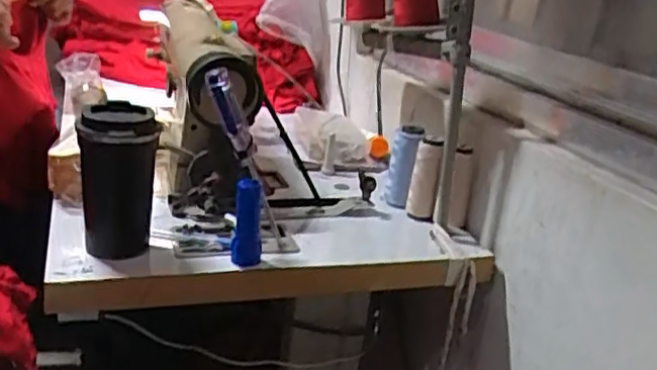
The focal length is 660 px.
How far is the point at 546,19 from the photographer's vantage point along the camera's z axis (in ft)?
3.932

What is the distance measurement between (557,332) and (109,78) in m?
1.116

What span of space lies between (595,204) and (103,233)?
61.6cm

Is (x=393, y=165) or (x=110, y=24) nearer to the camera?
(x=393, y=165)

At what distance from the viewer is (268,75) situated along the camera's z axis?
1.367 metres

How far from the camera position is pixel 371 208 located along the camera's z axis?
3.052ft

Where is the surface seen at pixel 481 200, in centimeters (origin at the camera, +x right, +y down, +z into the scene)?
(20.6, 2.1, 88.9)

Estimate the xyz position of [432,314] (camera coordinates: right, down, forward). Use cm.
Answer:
(16.0, 20.0, 102.1)

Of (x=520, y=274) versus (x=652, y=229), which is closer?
(x=652, y=229)

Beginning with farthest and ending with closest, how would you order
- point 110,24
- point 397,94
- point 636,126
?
1. point 110,24
2. point 397,94
3. point 636,126

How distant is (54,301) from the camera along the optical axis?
685 mm

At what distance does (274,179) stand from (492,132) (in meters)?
0.347

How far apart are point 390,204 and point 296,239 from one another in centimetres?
20.1

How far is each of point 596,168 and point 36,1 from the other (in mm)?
951

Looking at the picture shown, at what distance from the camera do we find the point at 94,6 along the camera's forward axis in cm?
146.1

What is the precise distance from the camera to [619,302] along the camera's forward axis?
2.197 ft

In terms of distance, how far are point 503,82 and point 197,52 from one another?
45.3 centimetres

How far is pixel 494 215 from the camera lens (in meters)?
0.870

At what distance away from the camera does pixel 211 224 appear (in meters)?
0.835

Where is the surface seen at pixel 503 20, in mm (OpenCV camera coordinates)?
(328, -307, 1237)

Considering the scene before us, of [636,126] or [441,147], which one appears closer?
[636,126]

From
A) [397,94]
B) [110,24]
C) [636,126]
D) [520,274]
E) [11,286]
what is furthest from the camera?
[110,24]

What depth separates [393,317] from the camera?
1.027 meters
